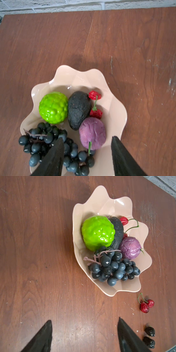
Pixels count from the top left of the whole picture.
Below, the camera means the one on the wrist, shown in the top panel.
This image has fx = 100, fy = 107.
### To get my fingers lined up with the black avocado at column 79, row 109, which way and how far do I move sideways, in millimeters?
left by 18 millimeters

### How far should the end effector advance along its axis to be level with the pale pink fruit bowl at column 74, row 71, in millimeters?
roughly 179 millimeters

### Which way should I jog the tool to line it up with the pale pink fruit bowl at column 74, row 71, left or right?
left

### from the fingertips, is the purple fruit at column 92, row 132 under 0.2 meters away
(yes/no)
yes

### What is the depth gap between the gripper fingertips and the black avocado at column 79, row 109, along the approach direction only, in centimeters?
roughly 11.6 centimeters

